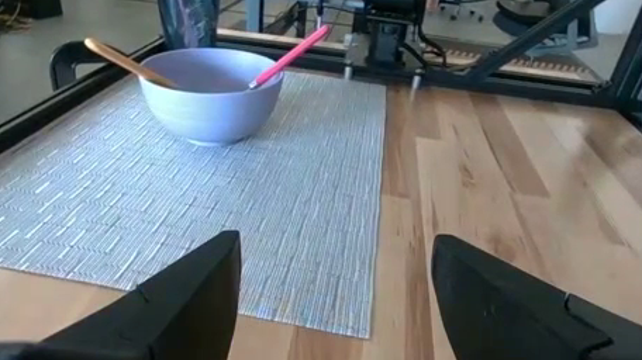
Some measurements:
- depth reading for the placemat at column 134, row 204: 15.2 inches
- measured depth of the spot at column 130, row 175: 16.7 inches
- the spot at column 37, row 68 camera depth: 115.6 inches
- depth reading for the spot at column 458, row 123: 24.1 inches
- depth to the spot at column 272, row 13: 82.9 inches
